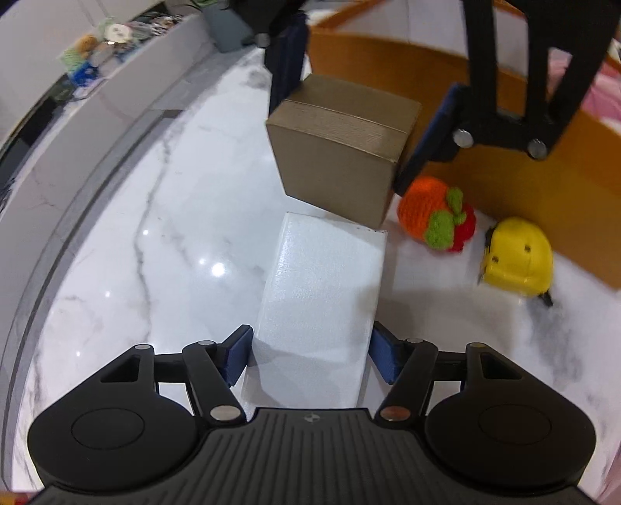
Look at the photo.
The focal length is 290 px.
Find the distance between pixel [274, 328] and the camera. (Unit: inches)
5.3 in

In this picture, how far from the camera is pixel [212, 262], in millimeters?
233 mm

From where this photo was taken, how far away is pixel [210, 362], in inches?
3.2 in

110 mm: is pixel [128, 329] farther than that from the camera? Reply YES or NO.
YES

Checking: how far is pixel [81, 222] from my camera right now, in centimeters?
89.1 cm

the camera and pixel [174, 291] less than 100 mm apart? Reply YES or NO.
NO

